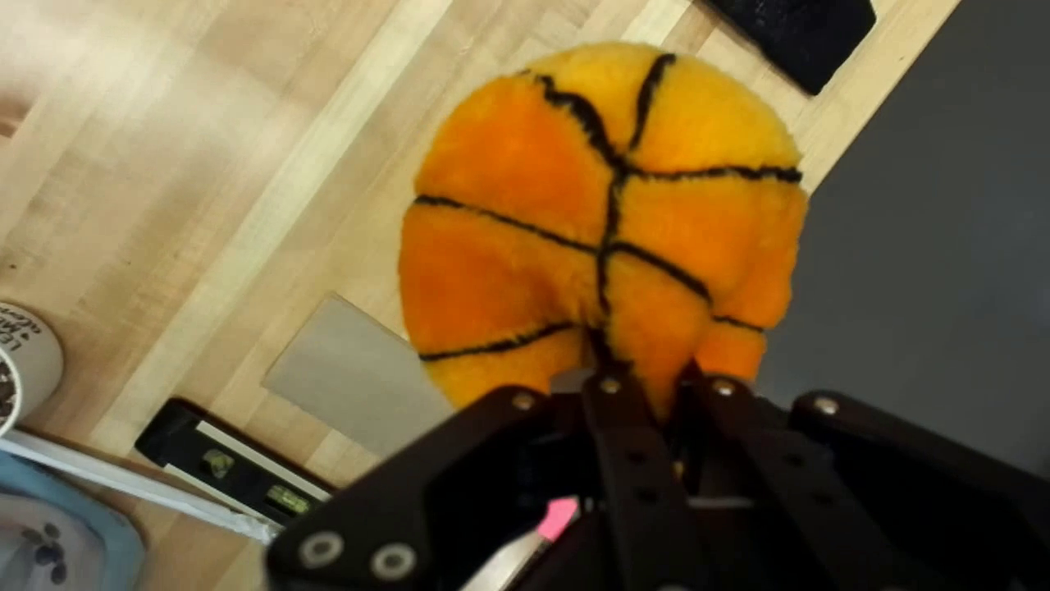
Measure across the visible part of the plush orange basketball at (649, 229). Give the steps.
Actual size ~ 10.1 cm
Opposite edges: (405, 217), (797, 237)
Apparent size = sqrt((797 - 405)**2 + (237 - 217)**2) = 393 px
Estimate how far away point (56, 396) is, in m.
0.39
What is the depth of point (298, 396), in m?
0.42
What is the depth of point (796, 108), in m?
0.46
